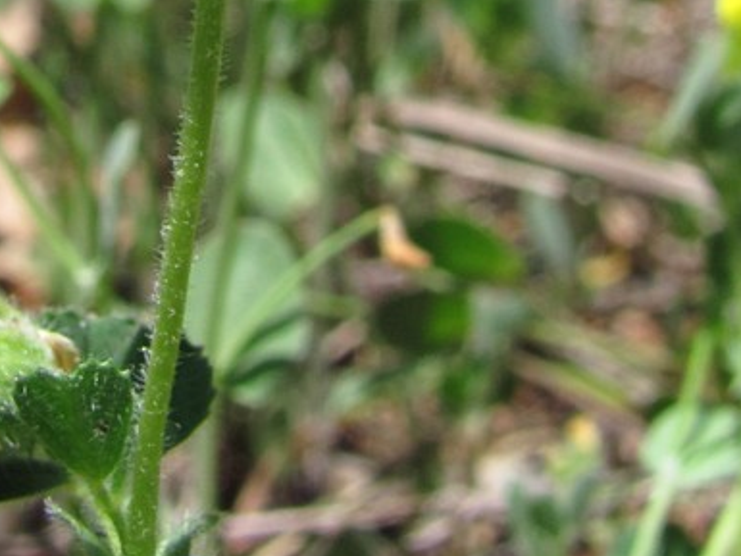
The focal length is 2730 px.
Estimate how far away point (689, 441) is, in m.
0.25
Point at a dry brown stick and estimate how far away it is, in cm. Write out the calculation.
Position in the image: (555, 149)
Edges: (385, 102), (713, 191)
Span in pixels = sqrt((713 - 385)^2 + (191 - 102)^2) = 340 px
Physical span: about 3.8 cm
Distance = focal length * physical span / span in pixels = 2730 * 3.8 / 340 = 30.5 cm
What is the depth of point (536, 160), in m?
0.30
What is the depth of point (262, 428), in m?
0.30
